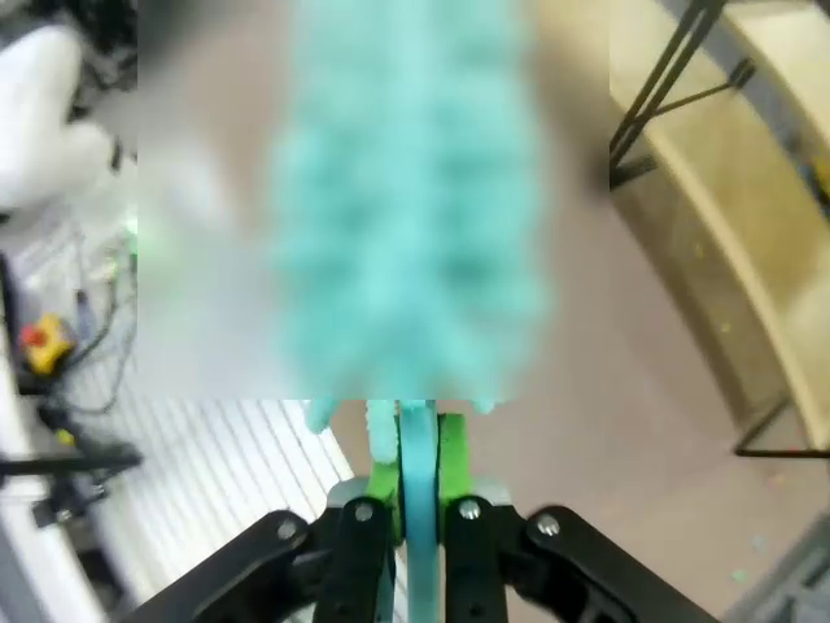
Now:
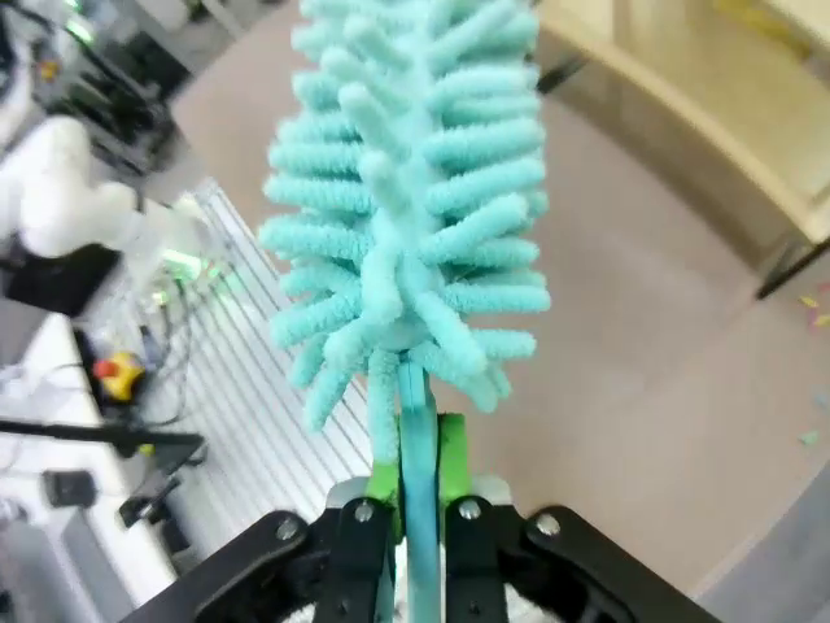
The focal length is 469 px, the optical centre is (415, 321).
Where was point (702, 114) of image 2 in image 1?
[771, 304]
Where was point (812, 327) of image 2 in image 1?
[769, 483]
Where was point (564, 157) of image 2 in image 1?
[608, 270]
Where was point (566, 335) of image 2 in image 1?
[567, 454]
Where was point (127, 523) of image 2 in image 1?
[40, 524]
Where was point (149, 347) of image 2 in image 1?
[84, 318]
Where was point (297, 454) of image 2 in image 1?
[240, 486]
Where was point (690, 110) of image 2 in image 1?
[763, 297]
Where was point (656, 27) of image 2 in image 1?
[756, 192]
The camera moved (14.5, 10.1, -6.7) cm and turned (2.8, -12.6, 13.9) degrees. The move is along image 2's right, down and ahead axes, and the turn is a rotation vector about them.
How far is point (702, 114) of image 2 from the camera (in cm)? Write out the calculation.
Same point in image 1: (771, 304)
Lens distortion: too large to triangulate
Depth ≈ 35.8 cm
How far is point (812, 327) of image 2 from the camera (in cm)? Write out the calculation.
Same point in image 1: (769, 483)
Lens distortion: too large to triangulate
Depth ≈ 42.1 cm
